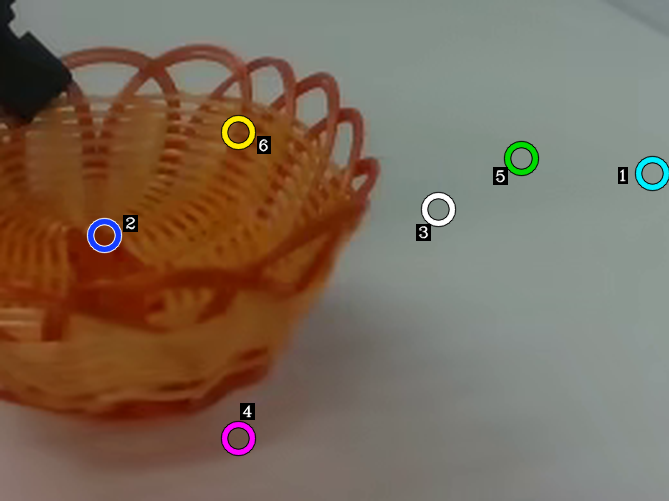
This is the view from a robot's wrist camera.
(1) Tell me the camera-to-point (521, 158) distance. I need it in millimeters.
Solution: 565 mm
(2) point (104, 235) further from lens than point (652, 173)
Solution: no
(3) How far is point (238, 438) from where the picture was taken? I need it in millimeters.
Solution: 396 mm
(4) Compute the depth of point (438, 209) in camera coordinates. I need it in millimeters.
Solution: 521 mm
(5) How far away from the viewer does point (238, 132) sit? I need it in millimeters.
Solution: 431 mm
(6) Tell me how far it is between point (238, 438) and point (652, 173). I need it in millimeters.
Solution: 230 mm
